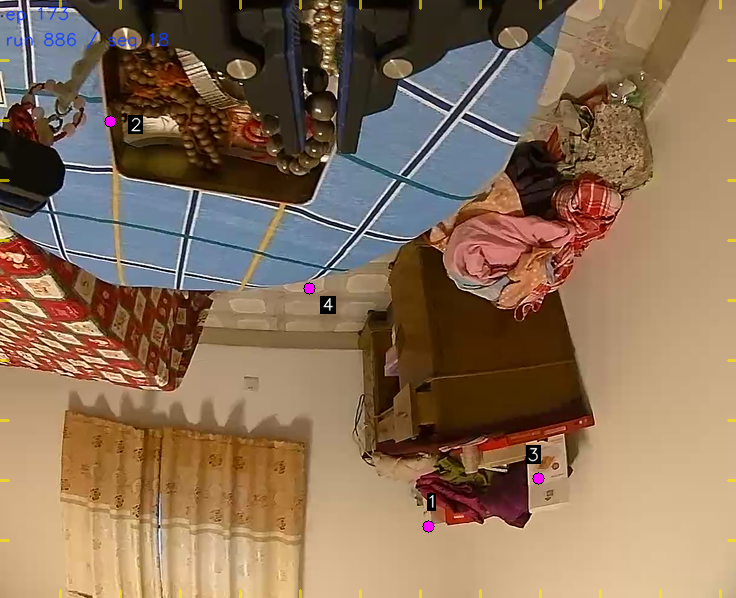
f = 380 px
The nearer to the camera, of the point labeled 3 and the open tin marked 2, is the open tin marked 2.
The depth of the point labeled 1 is 188 cm.
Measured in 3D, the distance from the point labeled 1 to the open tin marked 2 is 231 cm.
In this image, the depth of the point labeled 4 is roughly 179 cm.
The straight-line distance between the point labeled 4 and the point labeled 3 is 131 cm.
